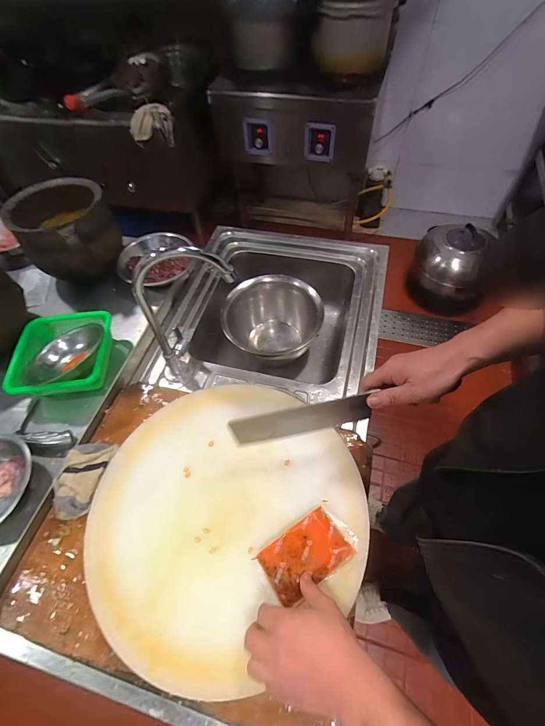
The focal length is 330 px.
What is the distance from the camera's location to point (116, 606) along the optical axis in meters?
0.428

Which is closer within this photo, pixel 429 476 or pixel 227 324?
pixel 429 476

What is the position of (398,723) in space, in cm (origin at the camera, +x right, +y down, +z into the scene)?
(10.2, 29.3, 26.7)

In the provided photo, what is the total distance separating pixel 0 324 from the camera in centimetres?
66.5

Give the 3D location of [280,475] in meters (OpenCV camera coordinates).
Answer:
(0.013, 0.181, 0.527)

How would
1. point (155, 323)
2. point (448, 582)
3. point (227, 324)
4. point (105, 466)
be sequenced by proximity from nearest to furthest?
1. point (448, 582)
2. point (105, 466)
3. point (155, 323)
4. point (227, 324)

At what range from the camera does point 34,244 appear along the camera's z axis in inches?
27.13

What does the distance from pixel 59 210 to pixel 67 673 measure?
34.71 inches

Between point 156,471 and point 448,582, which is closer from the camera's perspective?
point 448,582

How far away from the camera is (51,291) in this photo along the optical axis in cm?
80.4

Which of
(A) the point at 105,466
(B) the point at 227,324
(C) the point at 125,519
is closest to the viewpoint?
(C) the point at 125,519

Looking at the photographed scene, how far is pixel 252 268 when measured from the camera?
0.973 metres

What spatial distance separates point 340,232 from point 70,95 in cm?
173.9

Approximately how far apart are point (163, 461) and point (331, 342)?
604 mm

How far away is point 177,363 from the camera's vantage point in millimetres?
701

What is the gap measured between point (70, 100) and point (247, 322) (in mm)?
1313

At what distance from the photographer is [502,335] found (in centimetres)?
37.0

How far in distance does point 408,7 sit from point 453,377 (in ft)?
8.548

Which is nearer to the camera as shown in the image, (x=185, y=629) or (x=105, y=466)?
(x=185, y=629)

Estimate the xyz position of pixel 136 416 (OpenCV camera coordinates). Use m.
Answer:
(-0.265, 0.105, 0.640)

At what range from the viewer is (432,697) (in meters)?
0.967

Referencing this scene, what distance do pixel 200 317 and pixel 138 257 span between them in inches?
8.55

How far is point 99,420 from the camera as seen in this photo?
0.633m
